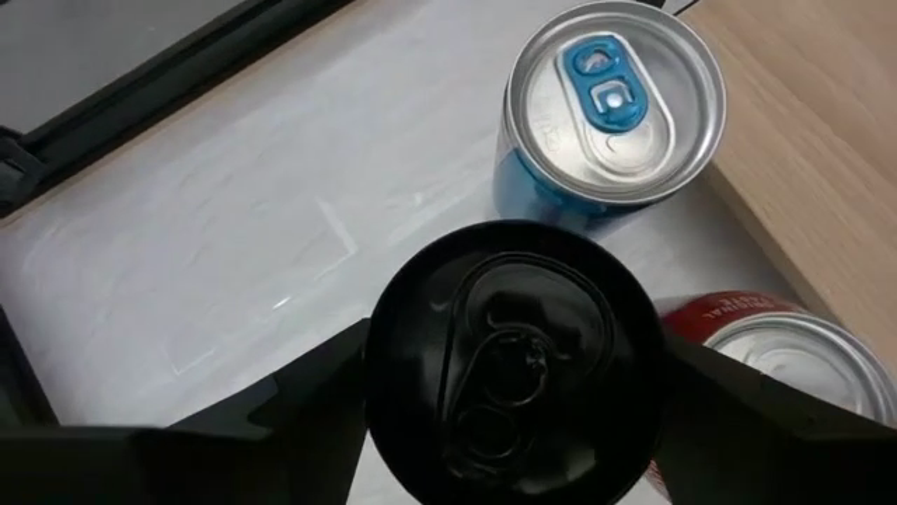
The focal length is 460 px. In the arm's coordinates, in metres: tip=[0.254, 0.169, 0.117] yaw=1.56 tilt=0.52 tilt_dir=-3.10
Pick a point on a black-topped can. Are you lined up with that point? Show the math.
Black-topped can: at (512, 368)
Where the gripper would land: (494, 336)
Offset right in the image ≈ 0.002 m
Offset up in the image ≈ -0.006 m
Image right, in the arm's axes = (cos(yaw), sin(yaw)) = (cos(1.56), sin(1.56)) = (0.011, 1.000)
Image up, in the arm's axes = (-sin(yaw), cos(yaw)) = (-1.000, 0.011)
Move = offset right × image right + offset up × image up = 0.002 × (0.011, 1.000) + (-0.006) × (-1.000, 0.011) = (0.006, 0.002) m
Target = tip + move = (0.254, 0.169) + (0.006, 0.002) = (0.260, 0.171) m
Length of the move = √(0.006² + 0.002²) = 0.006 m
Lined up (within 0.02 m)? 0.006 < 0.02, so yes
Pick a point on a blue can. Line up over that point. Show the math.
Blue can: at (614, 104)
Where the gripper would land: (494, 336)
Offset right in the image ≈ 0.029 m
Offset up in the image ≈ 0.053 m
Image right, in the arm's axes = (cos(yaw), sin(yaw)) = (cos(1.56), sin(1.56)) = (0.011, 1.000)
Image up, in the arm's axes = (-sin(yaw), cos(yaw)) = (-1.000, 0.011)
Move = offset right × image right + offset up × image up = 0.029 × (0.011, 1.000) + 0.053 × (-1.000, 0.011) = (-0.053, 0.030) m
Target = tip + move = (0.254, 0.169) + (-0.053, 0.030) = (0.201, 0.199) m
Length of the move = √((-0.053)² + 0.030²) = 0.061 m
Lined up to begin with (within 0.02 m)? 0.061 ≥ 0.02, so no
